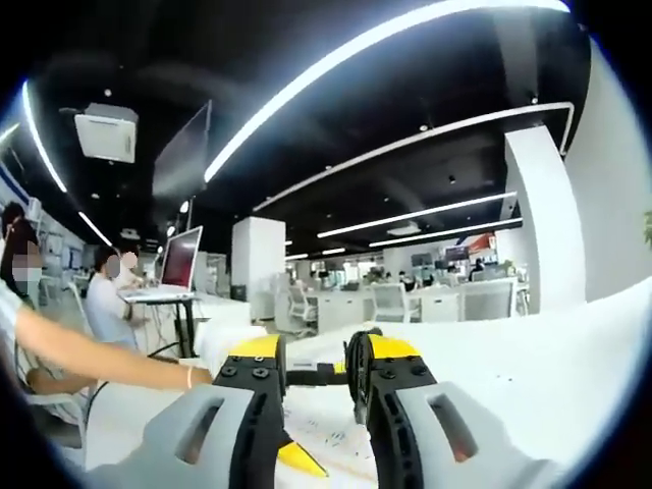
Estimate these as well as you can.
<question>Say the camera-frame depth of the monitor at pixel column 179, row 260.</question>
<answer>28.0 in.</answer>
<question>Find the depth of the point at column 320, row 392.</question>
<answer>14.1 in.</answer>
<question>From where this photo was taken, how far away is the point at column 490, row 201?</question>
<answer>152.6 in.</answer>
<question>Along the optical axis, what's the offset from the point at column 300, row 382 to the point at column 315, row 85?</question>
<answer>61.8 in.</answer>
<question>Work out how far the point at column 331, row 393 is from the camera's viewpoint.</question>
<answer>13.9 in.</answer>
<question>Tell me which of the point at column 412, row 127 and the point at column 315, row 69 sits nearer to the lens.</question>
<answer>The point at column 315, row 69.</answer>
